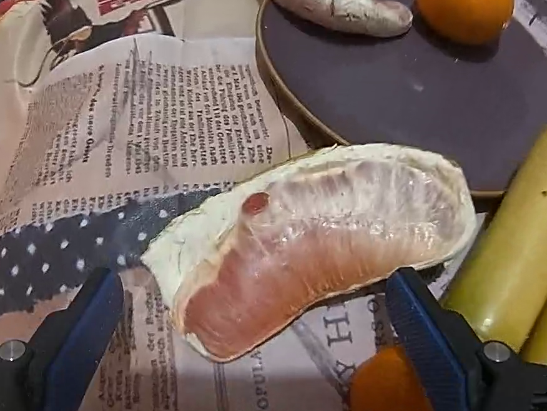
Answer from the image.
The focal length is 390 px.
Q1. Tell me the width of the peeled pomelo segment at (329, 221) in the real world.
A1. 48 millimeters.

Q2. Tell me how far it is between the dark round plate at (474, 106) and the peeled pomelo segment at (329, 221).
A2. 128 millimeters.

